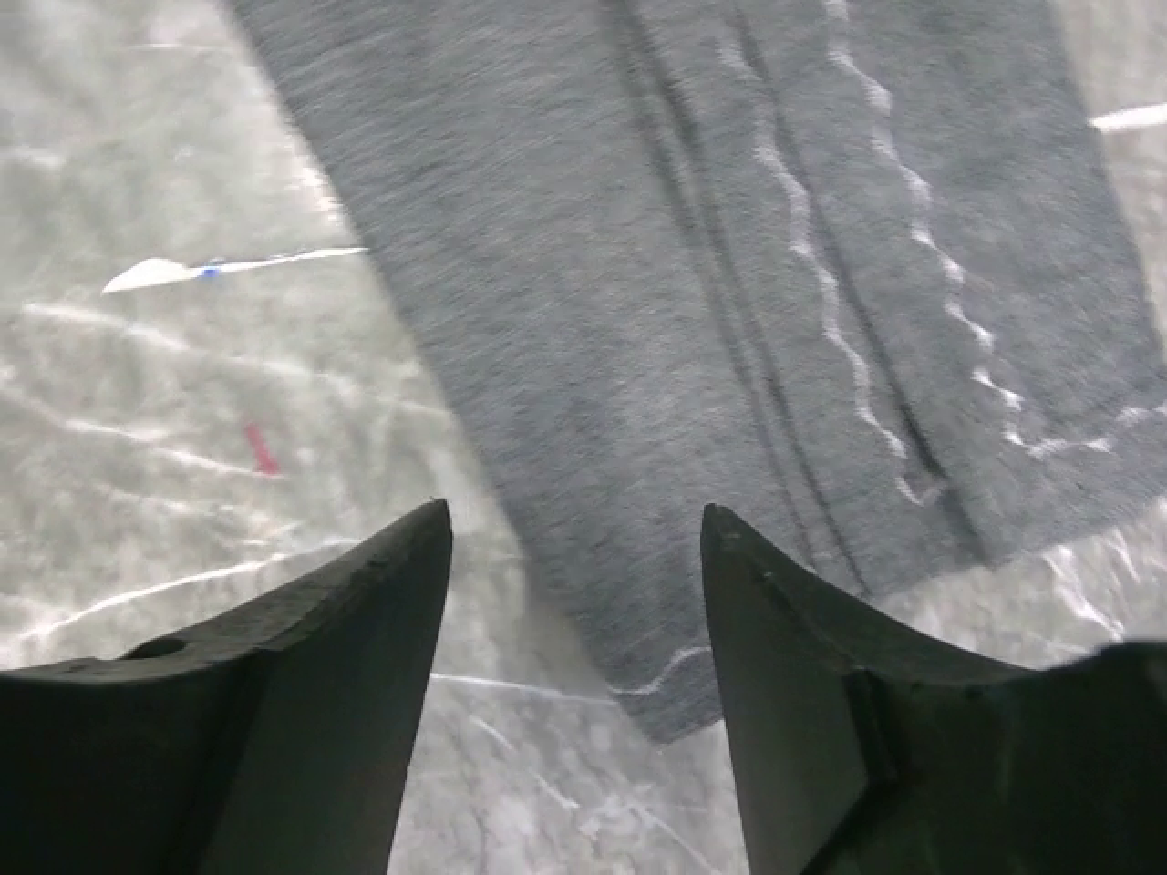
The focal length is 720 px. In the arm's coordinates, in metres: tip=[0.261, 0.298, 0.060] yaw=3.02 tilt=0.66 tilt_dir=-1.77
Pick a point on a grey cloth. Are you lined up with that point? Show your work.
Grey cloth: pixel (788, 263)
Going straight down, the gripper lands at: (569, 467)
Offset right in the picture ≈ 0.056 m
Offset up in the picture ≈ 0.053 m
Picture right, in the arm's axes = (cos(yaw), sin(yaw)) = (cos(3.02), sin(3.02)) = (-0.993, 0.121)
Picture up, in the arm's axes = (-sin(yaw), cos(yaw)) = (-0.121, -0.993)
Move = offset right × picture right + offset up × picture up = 0.056 × (-0.993, 0.121) + 0.053 × (-0.121, -0.993) = (-0.062, -0.046) m
Goal = tip + move = (0.261, 0.298) + (-0.062, -0.046) = (0.199, 0.252) m
Length of the move = √((-0.062)² + (-0.046)²) = 0.077 m
Lined up (within 0.02 m)? 0.077 ≥ 0.02, so no
